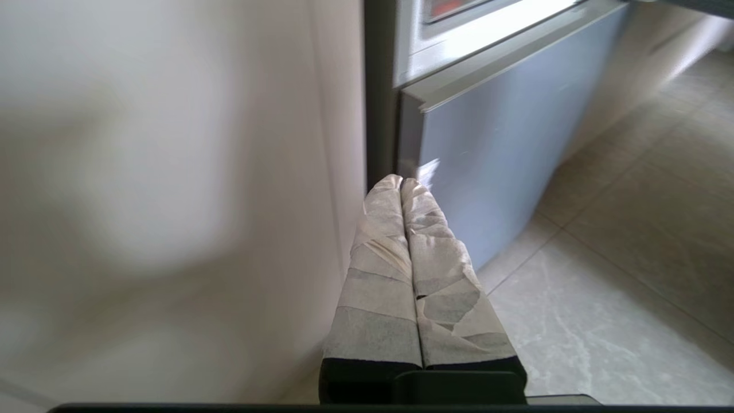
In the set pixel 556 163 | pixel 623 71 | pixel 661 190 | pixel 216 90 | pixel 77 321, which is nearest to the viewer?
pixel 216 90

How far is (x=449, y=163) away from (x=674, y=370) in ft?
3.285

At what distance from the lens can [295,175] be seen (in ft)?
1.669

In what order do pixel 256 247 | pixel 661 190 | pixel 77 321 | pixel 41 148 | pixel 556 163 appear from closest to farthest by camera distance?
1. pixel 41 148
2. pixel 77 321
3. pixel 256 247
4. pixel 556 163
5. pixel 661 190

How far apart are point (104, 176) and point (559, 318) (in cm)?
120.5

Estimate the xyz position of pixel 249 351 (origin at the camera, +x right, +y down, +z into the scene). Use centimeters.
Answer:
(-22.6, 27.4, 72.2)

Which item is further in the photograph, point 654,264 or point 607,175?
point 607,175

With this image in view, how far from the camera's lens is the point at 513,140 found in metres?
0.726

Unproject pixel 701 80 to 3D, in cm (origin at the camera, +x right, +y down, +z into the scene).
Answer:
(176.7, -68.3, 198.6)

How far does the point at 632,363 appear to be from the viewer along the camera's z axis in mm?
1057

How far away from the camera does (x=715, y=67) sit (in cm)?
206.3

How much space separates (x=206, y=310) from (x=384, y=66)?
17.02 inches

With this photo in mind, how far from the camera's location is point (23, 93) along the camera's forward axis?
0.883 ft

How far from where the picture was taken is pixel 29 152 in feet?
0.960

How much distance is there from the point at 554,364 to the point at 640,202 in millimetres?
804

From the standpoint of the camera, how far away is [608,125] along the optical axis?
157.0cm

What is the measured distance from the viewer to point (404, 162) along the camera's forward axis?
580mm

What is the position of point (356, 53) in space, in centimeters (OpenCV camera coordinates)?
(-1.3, -18.7, 45.1)

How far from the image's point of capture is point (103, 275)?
404 millimetres

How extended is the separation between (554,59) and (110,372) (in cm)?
81.9

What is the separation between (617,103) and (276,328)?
149.8 centimetres

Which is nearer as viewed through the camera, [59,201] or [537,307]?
[59,201]

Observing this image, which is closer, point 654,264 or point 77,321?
point 77,321
